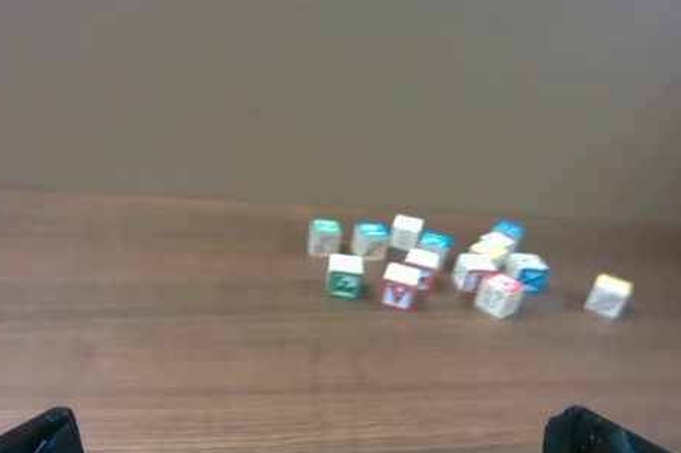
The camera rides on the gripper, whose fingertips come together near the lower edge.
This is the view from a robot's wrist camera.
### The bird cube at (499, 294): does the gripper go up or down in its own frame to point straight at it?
It's down in the gripper's frame.

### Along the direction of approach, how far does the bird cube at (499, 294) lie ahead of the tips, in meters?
0.325m in the pointing direction.

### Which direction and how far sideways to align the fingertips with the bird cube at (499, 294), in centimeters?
16.6cm right.

